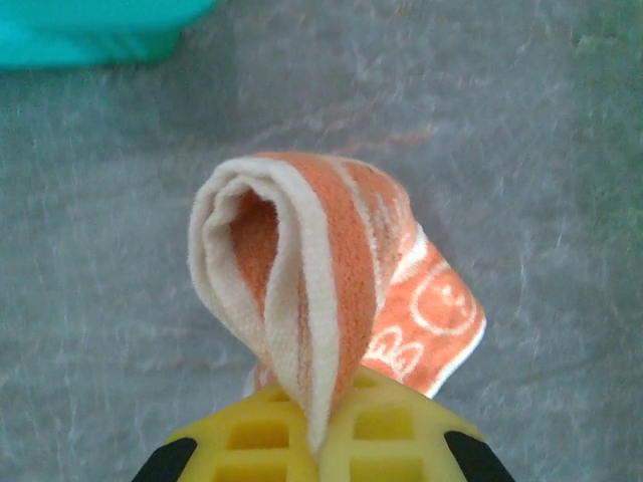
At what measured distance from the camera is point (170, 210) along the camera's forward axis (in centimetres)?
24.0

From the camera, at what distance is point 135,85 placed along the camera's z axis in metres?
0.236

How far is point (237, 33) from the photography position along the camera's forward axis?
0.247 m

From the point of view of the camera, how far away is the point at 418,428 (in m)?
0.063

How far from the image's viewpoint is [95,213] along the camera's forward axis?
23.2cm

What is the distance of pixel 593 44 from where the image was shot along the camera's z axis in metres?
0.294

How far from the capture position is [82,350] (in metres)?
0.231

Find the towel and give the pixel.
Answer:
(301, 271)

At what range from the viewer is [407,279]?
0.229 metres

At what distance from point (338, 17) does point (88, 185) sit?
18.9 cm

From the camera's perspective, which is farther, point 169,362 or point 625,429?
point 625,429

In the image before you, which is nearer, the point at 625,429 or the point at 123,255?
the point at 123,255

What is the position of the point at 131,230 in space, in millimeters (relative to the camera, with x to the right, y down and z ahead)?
(-111, -7, 235)

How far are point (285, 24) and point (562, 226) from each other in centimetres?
24.1

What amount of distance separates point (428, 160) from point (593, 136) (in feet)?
0.444

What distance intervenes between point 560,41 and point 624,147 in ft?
0.309

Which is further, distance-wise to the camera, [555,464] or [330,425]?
[555,464]

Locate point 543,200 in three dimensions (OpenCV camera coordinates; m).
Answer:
(0.165, -0.030, 0.286)
